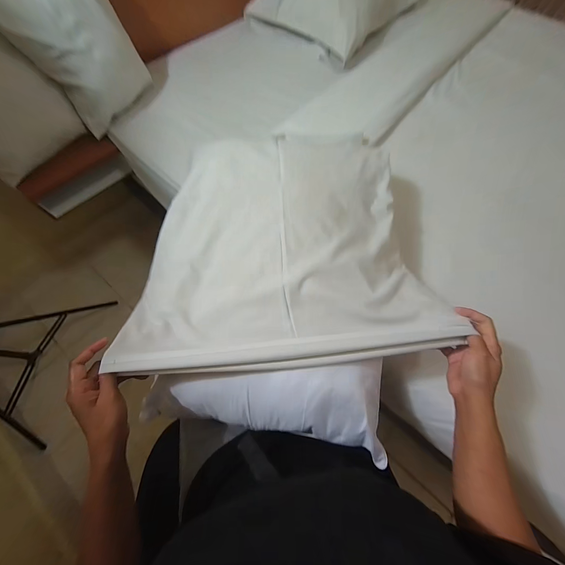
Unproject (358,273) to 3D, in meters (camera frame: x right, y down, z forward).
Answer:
(0.128, -0.015, 0.406)

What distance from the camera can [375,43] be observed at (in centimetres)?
101.8

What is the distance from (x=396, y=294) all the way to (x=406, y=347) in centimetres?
9.6

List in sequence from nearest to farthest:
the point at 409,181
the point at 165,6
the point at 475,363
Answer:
the point at 475,363 → the point at 409,181 → the point at 165,6

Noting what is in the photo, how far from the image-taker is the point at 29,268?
110.5 cm

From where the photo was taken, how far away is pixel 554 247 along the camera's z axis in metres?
0.939

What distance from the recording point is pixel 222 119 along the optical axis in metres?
0.764

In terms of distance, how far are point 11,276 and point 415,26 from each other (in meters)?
2.110

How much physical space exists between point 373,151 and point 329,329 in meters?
0.418

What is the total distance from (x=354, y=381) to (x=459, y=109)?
102.3 centimetres

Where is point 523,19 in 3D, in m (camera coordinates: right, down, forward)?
(1.080, -1.181, 1.084)

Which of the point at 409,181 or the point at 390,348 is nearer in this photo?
the point at 390,348

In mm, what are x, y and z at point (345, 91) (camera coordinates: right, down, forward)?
(179, -546, 690)

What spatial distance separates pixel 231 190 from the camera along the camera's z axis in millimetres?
456

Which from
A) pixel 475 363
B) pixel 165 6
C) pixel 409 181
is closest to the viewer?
pixel 475 363

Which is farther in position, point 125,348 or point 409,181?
point 409,181

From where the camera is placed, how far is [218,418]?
0.403 meters

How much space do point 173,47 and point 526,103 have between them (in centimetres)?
165.5

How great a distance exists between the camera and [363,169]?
0.494m

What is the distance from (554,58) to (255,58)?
1318 millimetres

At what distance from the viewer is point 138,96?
2.615 feet

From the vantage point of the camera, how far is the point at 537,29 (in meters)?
1.066

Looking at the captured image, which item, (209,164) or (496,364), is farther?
(209,164)
